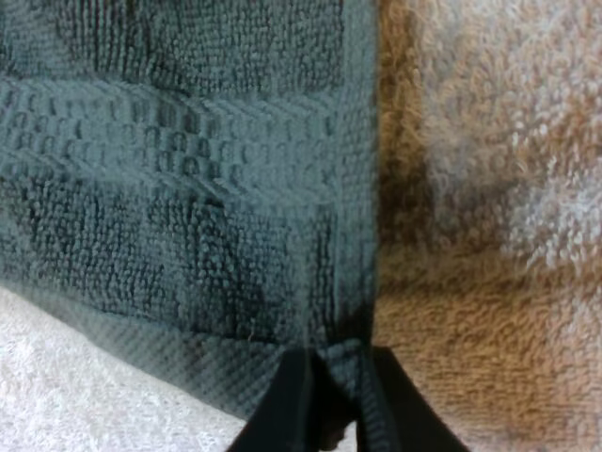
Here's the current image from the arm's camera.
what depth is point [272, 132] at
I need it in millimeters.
134 millimeters

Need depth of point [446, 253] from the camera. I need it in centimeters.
14.5 centimeters

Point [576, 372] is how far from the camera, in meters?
0.144 meters

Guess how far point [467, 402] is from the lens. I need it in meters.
0.155 meters

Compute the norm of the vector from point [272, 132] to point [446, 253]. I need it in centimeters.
5.3 centimeters

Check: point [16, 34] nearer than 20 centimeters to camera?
yes

